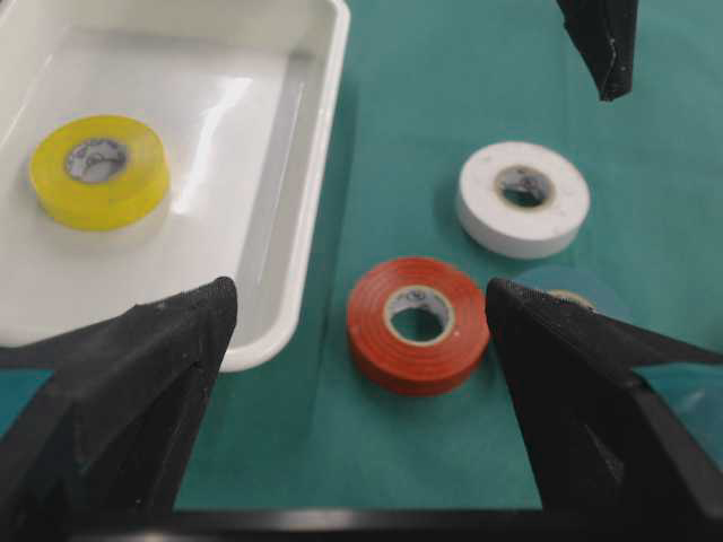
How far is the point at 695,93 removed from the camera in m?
0.509

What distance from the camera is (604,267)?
415mm

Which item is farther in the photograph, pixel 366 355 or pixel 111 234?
pixel 111 234

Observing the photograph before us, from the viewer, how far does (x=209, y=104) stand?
1.548 ft

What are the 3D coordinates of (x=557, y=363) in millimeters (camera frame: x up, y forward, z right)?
(-16, 121, 35)

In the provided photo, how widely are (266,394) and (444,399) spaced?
0.293 feet

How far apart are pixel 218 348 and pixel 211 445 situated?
0.204 m

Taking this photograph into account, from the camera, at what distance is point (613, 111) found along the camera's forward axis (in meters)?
0.493

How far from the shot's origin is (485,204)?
413mm

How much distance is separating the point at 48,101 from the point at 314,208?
21.1 cm

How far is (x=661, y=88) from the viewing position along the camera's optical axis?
510 mm

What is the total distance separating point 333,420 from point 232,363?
0.064 meters

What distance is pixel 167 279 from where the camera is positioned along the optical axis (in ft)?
1.287

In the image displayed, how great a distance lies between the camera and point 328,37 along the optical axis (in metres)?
0.470

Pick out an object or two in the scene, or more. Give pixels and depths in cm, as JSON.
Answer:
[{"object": "orange tape", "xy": [417, 323], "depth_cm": 38.4}]

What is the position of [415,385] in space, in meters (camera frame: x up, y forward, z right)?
(-0.058, 0.348, 0.031)

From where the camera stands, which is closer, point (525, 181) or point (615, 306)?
point (615, 306)
